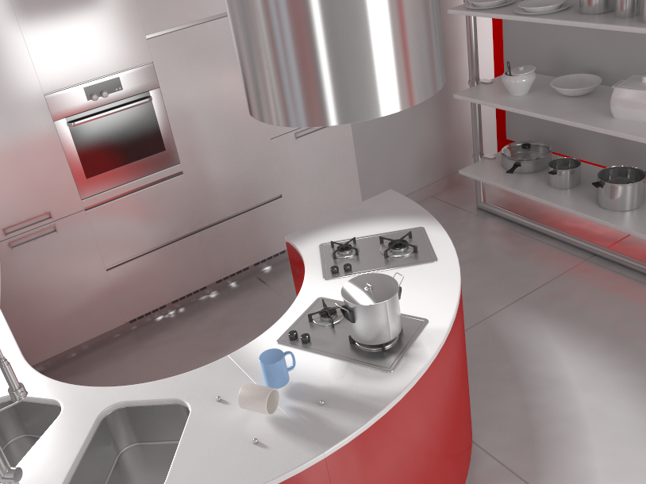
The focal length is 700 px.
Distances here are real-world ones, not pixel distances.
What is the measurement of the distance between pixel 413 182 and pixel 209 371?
3.08 metres

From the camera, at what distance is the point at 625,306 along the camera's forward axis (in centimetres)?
376

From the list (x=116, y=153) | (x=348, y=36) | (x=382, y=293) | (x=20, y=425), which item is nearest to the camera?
(x=348, y=36)

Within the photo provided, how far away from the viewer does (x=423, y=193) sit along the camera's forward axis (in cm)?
519

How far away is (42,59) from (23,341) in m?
1.55

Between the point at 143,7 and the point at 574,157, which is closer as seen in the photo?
the point at 143,7

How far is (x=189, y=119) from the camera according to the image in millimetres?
3997

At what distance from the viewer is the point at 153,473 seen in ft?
7.39

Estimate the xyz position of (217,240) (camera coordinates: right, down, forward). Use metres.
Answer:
(-0.66, -0.01, 4.36)

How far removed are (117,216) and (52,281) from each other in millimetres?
504

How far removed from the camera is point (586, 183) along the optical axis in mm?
4142

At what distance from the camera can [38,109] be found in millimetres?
3526

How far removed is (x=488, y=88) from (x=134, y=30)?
211 centimetres

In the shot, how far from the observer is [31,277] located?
149 inches

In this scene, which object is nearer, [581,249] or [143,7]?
[143,7]

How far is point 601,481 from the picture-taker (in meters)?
2.81

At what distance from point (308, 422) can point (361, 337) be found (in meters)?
0.35

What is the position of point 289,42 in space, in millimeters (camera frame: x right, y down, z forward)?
(-93, -547, 1930)

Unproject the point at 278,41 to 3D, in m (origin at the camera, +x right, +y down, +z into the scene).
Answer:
(-0.12, -0.55, 1.94)

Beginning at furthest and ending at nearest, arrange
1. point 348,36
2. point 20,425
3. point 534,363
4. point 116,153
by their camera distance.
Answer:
point 116,153
point 534,363
point 20,425
point 348,36

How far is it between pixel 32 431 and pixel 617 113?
10.00 feet

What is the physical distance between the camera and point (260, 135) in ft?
14.1

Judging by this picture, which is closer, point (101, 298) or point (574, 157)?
point (101, 298)
